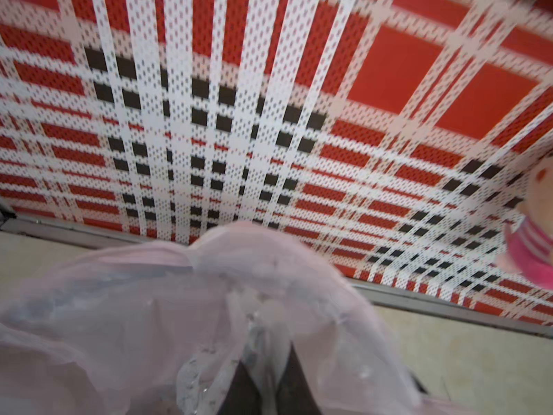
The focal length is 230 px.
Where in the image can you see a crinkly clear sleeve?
(198, 377)

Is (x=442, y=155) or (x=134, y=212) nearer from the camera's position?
(x=442, y=155)

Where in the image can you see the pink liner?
[111,287]

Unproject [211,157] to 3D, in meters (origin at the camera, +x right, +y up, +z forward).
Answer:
(-0.092, 0.067, 0.325)

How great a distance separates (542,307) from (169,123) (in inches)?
31.74

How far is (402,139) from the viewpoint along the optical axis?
0.978 feet

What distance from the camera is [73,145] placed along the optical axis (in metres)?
0.31

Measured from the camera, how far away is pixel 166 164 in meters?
0.33

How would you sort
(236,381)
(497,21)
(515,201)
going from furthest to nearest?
(515,201)
(497,21)
(236,381)

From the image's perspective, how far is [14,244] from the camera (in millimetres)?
342

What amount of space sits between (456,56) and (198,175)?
1.074 feet

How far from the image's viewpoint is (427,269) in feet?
1.62

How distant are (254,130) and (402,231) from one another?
0.30m

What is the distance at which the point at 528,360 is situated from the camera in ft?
1.56

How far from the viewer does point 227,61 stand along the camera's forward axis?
0.790ft

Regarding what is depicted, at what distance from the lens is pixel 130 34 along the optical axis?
0.734ft

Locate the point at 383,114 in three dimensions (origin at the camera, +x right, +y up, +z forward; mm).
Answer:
(124, 101, 278)

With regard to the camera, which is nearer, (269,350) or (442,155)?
(269,350)

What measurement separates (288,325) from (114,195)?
383 mm
